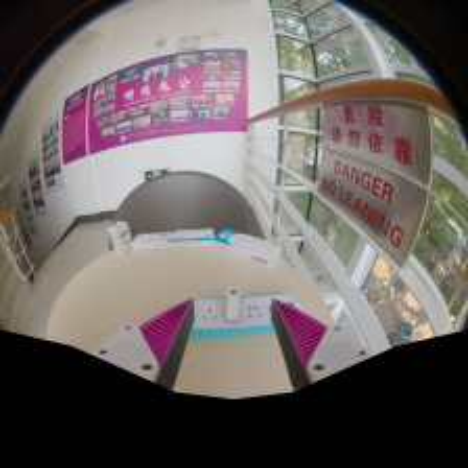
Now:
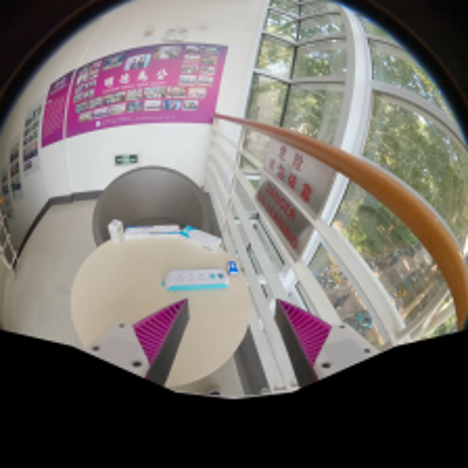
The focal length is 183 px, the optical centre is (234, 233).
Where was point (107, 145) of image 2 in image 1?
[135, 160]
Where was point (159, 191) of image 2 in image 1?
[192, 199]
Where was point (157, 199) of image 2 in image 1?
[190, 209]
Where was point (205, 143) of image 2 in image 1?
[242, 152]
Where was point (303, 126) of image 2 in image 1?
hidden
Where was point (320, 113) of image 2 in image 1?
hidden
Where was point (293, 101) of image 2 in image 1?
hidden
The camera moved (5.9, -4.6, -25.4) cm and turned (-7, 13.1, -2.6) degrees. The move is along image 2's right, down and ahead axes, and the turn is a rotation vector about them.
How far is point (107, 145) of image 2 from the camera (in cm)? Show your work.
Match in image 1: (135, 160)
Lens distortion: too large to triangulate
Depth by eye ≈ 173.6 cm
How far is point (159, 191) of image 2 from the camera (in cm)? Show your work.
Match in image 1: (192, 199)
Lens distortion: too large to triangulate
Depth by eye ≈ 121.2 cm
